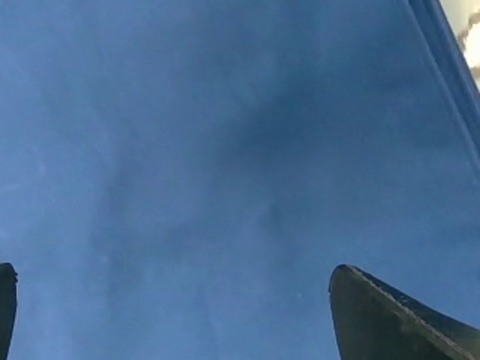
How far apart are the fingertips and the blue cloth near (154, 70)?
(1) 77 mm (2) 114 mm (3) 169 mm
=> (1) 77 mm
